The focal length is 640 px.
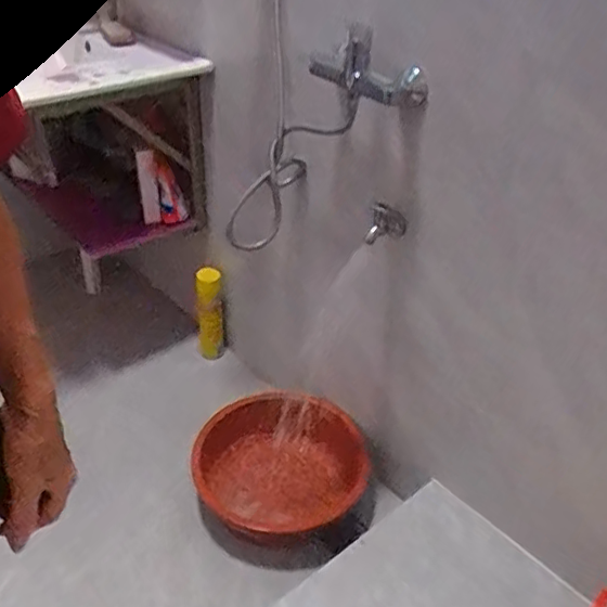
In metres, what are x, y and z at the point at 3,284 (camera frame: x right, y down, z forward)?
(-0.221, -0.014, 0.470)

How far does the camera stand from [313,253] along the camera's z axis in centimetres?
137.7

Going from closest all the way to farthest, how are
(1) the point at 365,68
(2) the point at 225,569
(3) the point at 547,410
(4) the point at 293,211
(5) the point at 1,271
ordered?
1. (5) the point at 1,271
2. (1) the point at 365,68
3. (3) the point at 547,410
4. (2) the point at 225,569
5. (4) the point at 293,211

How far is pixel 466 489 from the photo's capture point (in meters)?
1.317

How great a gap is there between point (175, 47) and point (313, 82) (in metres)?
0.526

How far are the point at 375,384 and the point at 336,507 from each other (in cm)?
27.6

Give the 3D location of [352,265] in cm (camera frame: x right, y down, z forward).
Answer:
(9.6, -7.5, 124.6)

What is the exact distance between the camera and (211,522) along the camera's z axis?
1.367 meters

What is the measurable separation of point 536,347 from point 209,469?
0.705 meters

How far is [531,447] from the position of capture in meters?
1.183

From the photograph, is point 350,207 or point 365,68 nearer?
point 365,68

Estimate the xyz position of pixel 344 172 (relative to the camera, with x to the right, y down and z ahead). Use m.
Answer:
(0.074, -0.239, 1.168)

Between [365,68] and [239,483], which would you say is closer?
[365,68]

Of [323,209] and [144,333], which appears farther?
[144,333]

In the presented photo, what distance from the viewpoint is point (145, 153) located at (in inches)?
59.35

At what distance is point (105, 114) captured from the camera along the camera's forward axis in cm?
148.4

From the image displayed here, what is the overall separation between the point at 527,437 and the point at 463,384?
5.85 inches

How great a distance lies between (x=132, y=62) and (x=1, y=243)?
4.107ft

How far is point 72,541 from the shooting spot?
1274 millimetres

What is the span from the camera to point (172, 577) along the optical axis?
1.246 metres

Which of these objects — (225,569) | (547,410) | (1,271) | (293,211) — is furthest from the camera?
(293,211)

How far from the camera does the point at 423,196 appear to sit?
105.7 cm

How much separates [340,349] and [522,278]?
1.670 feet
